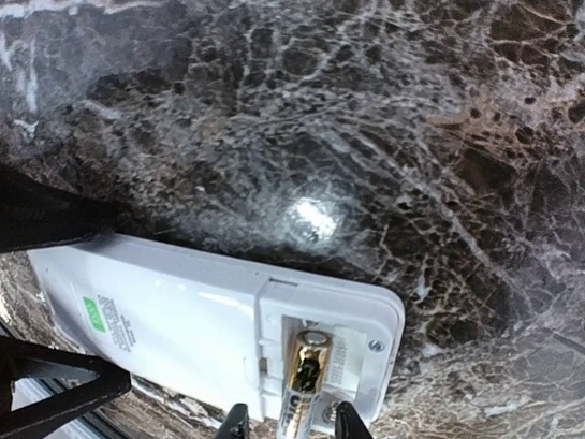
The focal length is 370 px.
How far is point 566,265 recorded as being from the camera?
7.3cm

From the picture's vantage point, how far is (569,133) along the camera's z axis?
0.204ft

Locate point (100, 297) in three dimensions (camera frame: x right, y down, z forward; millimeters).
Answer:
(-64, 26, 109)

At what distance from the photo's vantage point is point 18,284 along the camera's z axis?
172mm

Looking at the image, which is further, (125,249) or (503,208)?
(125,249)

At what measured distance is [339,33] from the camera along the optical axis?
2.81 inches

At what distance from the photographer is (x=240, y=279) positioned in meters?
0.093

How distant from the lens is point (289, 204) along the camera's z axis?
92 millimetres

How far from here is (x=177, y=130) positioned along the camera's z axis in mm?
94

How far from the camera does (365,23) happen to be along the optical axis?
0.225 feet

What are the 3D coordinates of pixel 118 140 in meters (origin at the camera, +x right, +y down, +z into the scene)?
(-0.053, -0.025, 0.102)

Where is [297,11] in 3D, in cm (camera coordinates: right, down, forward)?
(0.1, -4.6, 7.2)

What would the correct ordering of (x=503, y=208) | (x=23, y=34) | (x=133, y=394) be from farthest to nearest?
1. (x=133, y=394)
2. (x=23, y=34)
3. (x=503, y=208)

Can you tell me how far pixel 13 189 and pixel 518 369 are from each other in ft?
0.557

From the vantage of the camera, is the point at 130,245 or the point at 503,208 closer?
the point at 503,208

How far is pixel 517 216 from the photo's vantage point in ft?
0.240

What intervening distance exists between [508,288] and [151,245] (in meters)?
0.100

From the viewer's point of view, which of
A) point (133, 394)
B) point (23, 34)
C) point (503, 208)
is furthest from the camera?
point (133, 394)

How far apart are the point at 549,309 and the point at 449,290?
0.096 ft

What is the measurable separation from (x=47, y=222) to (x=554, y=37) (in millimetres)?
134

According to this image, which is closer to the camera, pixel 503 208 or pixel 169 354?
pixel 503 208

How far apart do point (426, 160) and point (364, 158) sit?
1.4 cm

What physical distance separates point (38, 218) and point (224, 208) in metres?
0.056
